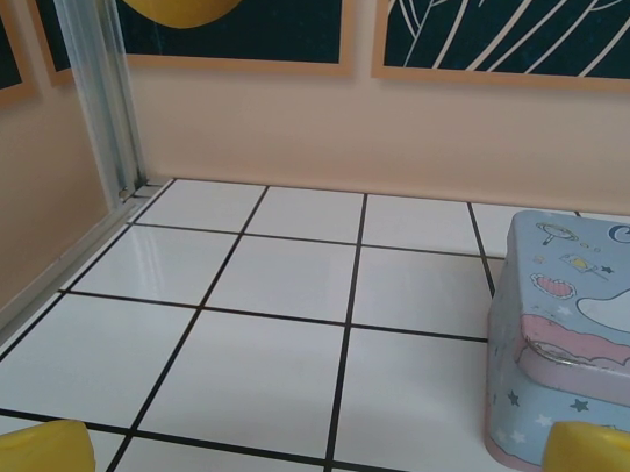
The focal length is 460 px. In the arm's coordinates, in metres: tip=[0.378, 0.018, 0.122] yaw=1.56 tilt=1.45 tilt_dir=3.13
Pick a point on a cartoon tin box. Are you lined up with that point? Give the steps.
Cartoon tin box: at (586, 348)
Where the gripper would land, going straight down: below the picture
Gap right in the picture ~ 0.106 m
Gap up in the picture ~ 0.074 m
Picture right, in the arm's axes = (cos(yaw), sin(yaw)) = (cos(1.56), sin(1.56)) = (0.011, 1.000)
Picture up, in the arm's axes = (-sin(yaw), cos(yaw)) = (-1.000, 0.011)
Move = gap right * picture right + gap up * picture up = 0.106 * (0.011, 1.000) + 0.074 * (-1.000, 0.011) = (-0.073, 0.107) m
New position = tip + move = (0.378, 0.018) + (-0.073, 0.107) = (0.305, 0.125) m
Length of the move = sqrt((-0.073)**2 + 0.107**2) = 0.130 m
Lined up (within 0.02 m)? 0.130 >= 0.02, so no
